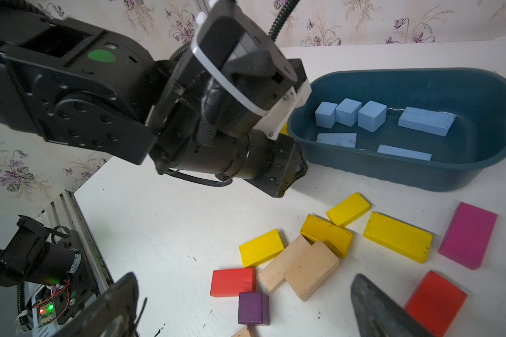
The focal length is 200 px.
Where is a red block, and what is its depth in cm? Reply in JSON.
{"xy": [232, 281], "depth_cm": 26.8}
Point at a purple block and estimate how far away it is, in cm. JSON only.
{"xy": [252, 307], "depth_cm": 23.2}
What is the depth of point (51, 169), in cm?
58.7
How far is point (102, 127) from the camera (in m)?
0.128
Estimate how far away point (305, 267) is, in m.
0.234
